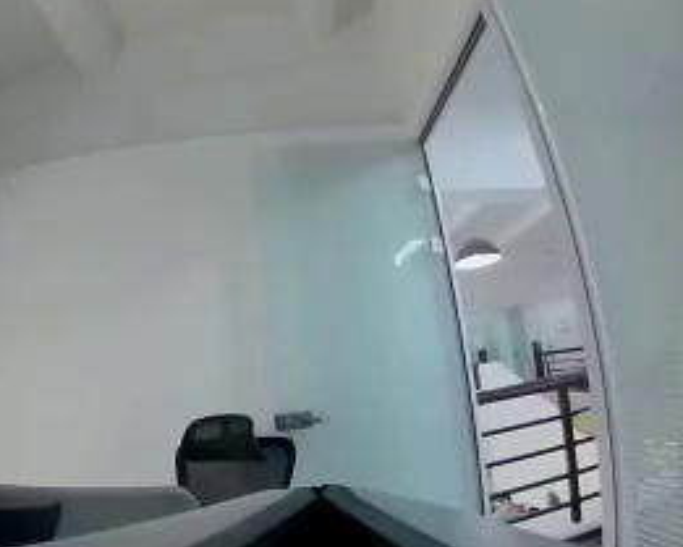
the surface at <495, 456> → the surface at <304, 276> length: 146 centimeters.
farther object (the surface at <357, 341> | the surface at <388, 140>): The surface at <388, 140>.
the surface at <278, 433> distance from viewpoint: 165 centimeters.
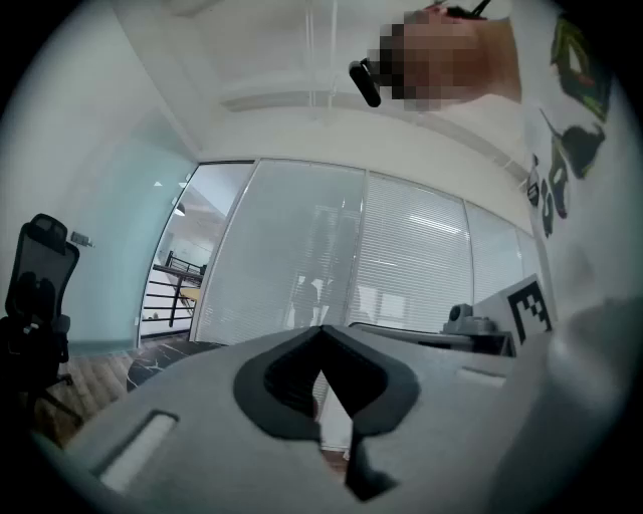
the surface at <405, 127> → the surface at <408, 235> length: 122 centimeters.
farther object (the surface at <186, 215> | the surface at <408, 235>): The surface at <186, 215>.
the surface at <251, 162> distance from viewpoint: 139 centimeters.
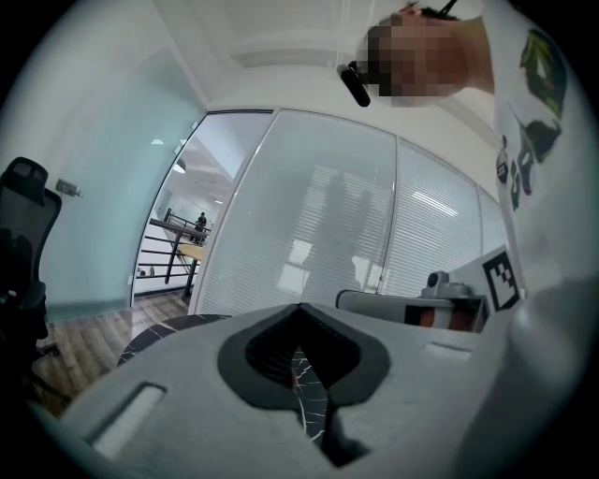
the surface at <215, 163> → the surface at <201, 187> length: 45 centimeters.
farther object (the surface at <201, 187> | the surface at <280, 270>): The surface at <201, 187>.
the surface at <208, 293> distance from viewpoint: 82 centimeters.
